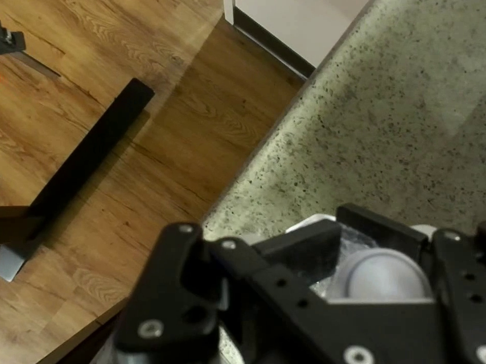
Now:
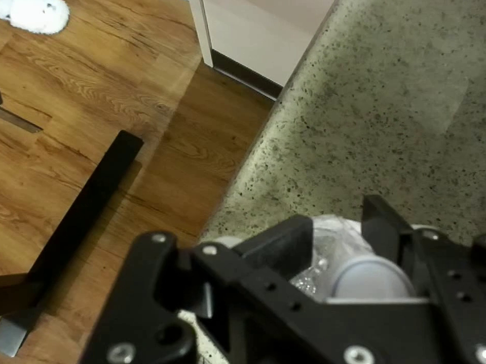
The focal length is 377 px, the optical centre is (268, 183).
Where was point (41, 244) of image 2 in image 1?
[44, 179]
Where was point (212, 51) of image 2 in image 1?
[235, 8]
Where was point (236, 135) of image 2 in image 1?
[247, 99]
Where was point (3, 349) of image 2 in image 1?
[1, 273]
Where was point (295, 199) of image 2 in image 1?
[300, 194]
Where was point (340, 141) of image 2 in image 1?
[352, 144]
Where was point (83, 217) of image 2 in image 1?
[87, 159]
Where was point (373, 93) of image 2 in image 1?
[391, 102]
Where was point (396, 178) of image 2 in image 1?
[398, 187]
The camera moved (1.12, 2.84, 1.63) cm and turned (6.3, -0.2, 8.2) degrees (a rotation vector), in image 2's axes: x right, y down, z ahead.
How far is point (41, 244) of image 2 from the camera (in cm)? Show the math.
Same point in image 1: (44, 179)
Lens distortion: small
Corrected for the turn = (44, 179) rotated by (-6.3, 0.2, -8.2) degrees = (48, 253)
Parallax in y = 253 - 244 = 9 px, too small to triangulate
Estimated depth ≈ 110.8 cm
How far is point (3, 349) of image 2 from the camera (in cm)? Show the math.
Same point in image 1: (1, 273)
Lens distortion: small
Corrected for the turn = (1, 273) rotated by (-6.3, 0.2, -8.2) degrees = (12, 357)
Parallax in x = 12 - 3 = 9 px, too small to triangulate
Estimated depth ≈ 100.3 cm
